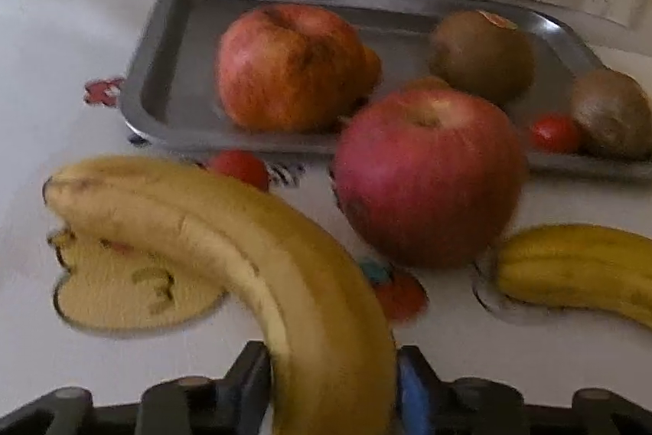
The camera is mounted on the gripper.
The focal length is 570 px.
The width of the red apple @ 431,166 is 0.067 metres.
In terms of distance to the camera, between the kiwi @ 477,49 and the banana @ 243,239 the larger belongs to the kiwi.
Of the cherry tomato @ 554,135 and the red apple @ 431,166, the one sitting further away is the cherry tomato.
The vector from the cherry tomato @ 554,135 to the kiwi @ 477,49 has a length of 0.062 metres.
